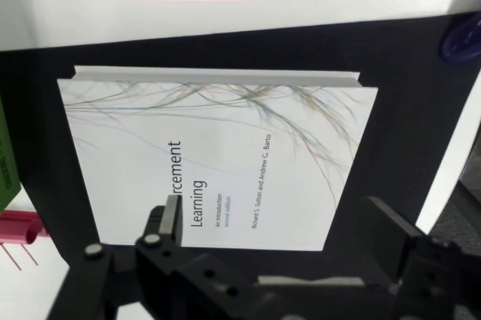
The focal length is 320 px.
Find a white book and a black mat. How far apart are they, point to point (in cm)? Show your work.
White book: pixel (219, 163), depth ≈ 27.8 cm
Black mat: pixel (406, 139), depth ≈ 30.0 cm
Difference across the image ≈ 17.8 cm
Depth difference = 30.0 - 27.8 = 2.2 cm
Total distance = √(difference across the image² + depth difference²) = √(17.8² + 2.2²) = 17.9 cm
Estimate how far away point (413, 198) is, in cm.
34.1
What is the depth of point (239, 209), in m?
0.31
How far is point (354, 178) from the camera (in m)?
0.33
